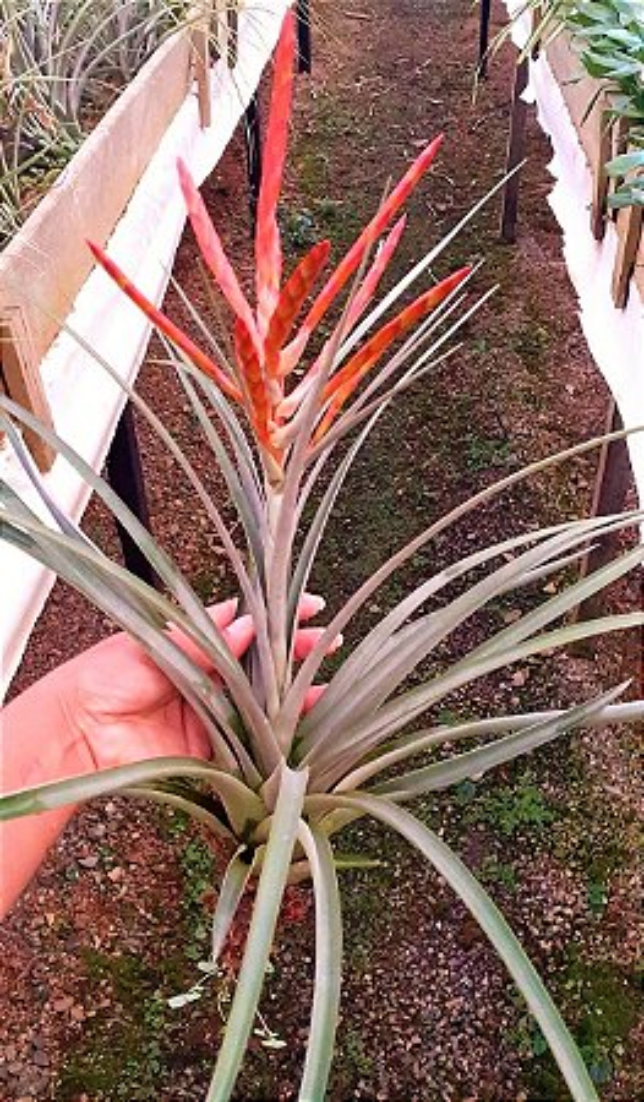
What is the depth value of the green leaf @ [493, 753]?
A. 1.112 meters
B. 2.325 meters
C. 10.174 meters
D. 4.864 meters
A. 1.112 meters
What is the depth value of the red flower spike @ [273, 177]?
A. 1.072 meters
B. 0.736 meters
C. 1.561 meters
A. 1.072 meters
What is the depth value of point [233, 814]?
A. 1.195 meters
B. 1.811 meters
C. 0.521 meters
D. 0.789 meters
A. 1.195 meters
What is the depth value of point [273, 662]?
A. 0.691 meters
B. 0.398 meters
C. 1.201 meters
C. 1.201 meters
What is the depth value of point [324, 760]?
A. 2.371 meters
B. 1.195 meters
C. 4.705 meters
B. 1.195 meters
